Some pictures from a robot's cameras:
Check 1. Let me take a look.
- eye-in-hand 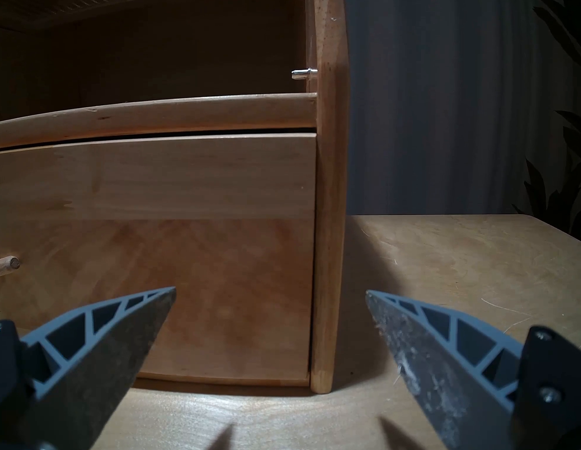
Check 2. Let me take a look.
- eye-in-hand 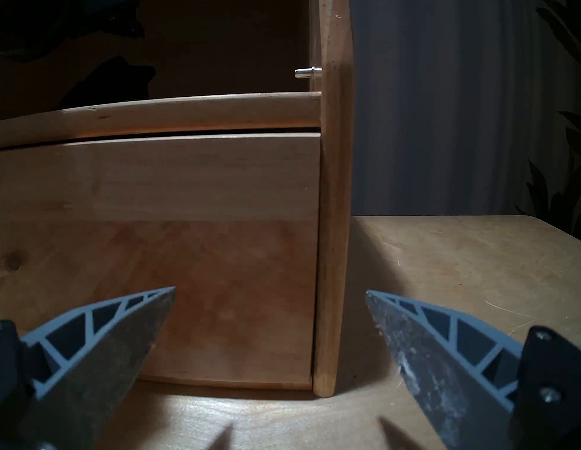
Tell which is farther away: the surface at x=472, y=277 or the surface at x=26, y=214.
The surface at x=472, y=277.
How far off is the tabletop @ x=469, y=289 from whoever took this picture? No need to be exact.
About 279 millimeters.
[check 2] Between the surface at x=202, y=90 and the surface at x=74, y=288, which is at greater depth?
The surface at x=202, y=90.
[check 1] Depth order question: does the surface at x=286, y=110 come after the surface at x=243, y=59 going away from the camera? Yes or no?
No.
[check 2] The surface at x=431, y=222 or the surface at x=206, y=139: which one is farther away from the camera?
The surface at x=431, y=222.
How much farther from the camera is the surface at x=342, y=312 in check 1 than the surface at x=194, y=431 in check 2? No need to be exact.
106 millimeters.
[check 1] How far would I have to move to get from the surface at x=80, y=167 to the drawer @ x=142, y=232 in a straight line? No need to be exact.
About 42 millimeters.
